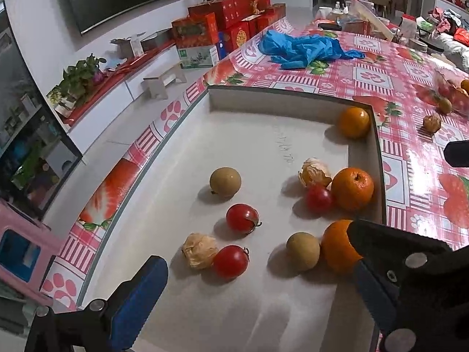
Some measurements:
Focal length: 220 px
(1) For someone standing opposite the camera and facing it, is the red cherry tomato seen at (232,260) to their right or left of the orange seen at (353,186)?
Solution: Right
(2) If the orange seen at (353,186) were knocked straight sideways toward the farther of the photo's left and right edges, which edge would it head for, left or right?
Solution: Left
